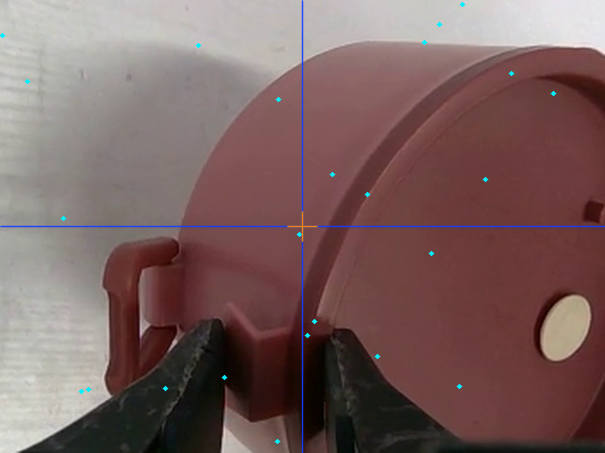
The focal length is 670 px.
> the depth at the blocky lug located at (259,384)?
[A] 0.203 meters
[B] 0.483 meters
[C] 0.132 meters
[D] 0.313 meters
C
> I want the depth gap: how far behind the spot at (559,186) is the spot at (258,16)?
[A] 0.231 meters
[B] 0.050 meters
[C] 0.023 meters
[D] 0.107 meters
D
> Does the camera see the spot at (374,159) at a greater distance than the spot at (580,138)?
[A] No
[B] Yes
A
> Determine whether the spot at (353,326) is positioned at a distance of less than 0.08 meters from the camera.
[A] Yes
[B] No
B
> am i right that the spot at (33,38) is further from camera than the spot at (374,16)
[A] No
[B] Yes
A
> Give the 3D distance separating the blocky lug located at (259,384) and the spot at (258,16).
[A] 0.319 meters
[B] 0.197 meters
B
